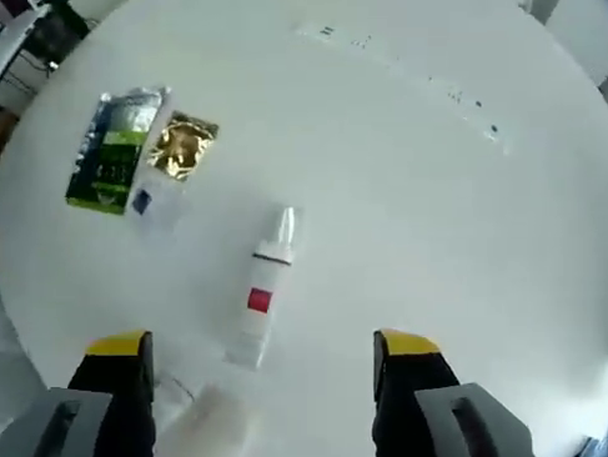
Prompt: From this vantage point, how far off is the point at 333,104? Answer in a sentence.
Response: Along the camera's viewing axis, the point at 333,104 is 23.5 cm out.

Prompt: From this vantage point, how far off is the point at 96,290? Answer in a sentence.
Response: Along the camera's viewing axis, the point at 96,290 is 20.5 cm out.

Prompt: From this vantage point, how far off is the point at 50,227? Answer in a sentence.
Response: Along the camera's viewing axis, the point at 50,227 is 21.9 cm out.

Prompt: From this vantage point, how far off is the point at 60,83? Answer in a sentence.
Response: Along the camera's viewing axis, the point at 60,83 is 27.0 cm out.

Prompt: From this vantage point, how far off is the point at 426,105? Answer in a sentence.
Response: Along the camera's viewing axis, the point at 426,105 is 23.5 cm out.

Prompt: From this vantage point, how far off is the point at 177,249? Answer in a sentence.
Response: Along the camera's viewing axis, the point at 177,249 is 21.2 cm out.

